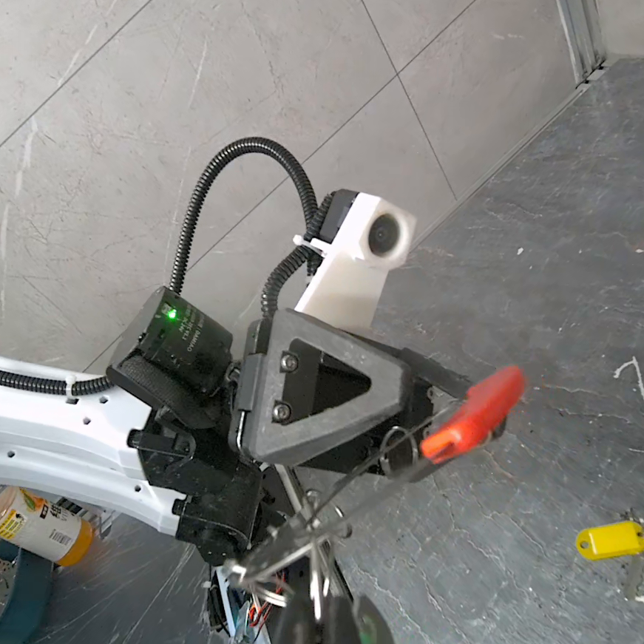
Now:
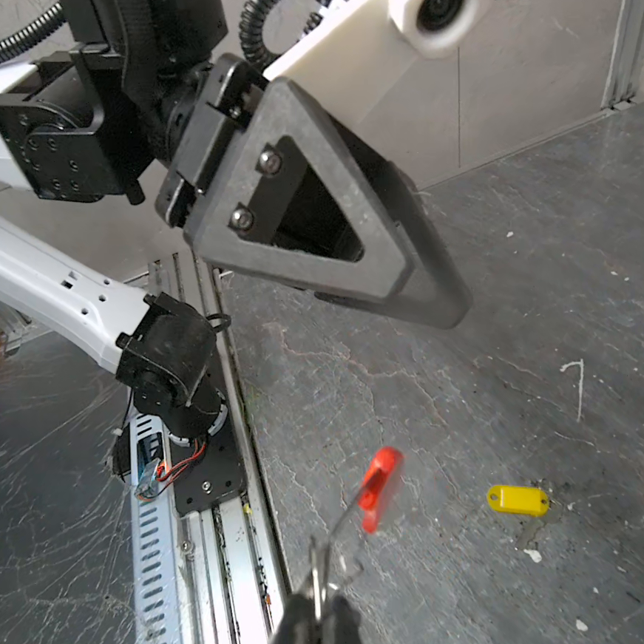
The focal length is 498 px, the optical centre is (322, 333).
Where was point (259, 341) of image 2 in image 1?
hidden
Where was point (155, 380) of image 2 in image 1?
[213, 536]
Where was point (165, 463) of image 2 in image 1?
[255, 604]
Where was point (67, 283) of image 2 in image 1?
[114, 473]
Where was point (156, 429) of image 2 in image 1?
[238, 572]
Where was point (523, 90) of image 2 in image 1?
[489, 106]
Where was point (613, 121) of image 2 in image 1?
[590, 95]
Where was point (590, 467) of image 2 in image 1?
out of view
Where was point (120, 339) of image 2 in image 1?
[176, 505]
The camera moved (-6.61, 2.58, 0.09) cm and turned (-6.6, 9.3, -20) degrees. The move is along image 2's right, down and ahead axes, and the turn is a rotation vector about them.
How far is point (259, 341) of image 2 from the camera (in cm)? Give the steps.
Same point in image 1: hidden, so can't triangulate
Estimated depth ≈ 61.5 cm
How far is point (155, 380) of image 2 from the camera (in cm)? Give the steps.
Same point in image 1: (213, 536)
Lens distortion: small, but non-square pixels can throw off triangulation
Estimated depth ≈ 43.2 cm
